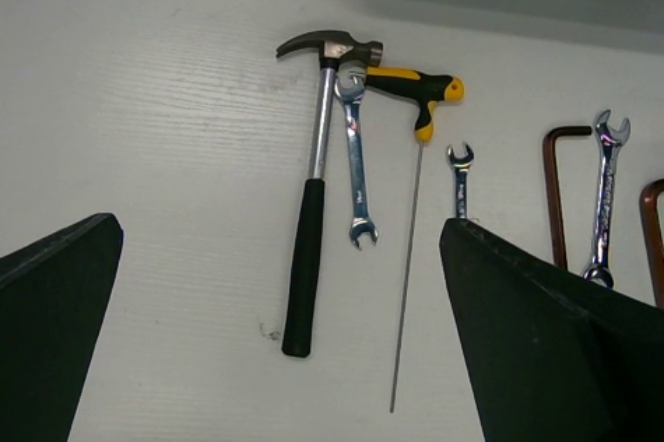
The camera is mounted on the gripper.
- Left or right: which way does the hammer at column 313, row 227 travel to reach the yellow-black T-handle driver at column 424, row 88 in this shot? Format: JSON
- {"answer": "right"}
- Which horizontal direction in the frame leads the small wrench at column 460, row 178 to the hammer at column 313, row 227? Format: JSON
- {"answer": "left"}
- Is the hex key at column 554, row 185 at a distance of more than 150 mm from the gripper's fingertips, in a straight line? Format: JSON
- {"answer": true}
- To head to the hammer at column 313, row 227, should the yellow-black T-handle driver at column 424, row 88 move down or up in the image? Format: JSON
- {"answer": "down"}
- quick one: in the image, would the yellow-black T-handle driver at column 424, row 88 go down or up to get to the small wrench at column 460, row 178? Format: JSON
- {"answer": "down"}
